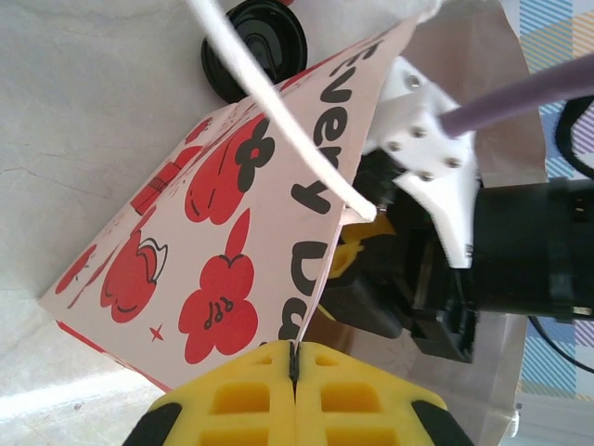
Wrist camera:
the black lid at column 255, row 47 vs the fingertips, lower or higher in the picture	higher
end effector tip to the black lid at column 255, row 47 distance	13 inches
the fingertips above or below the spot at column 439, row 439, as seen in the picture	above
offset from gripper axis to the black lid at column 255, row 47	1 inch left, 3 inches up
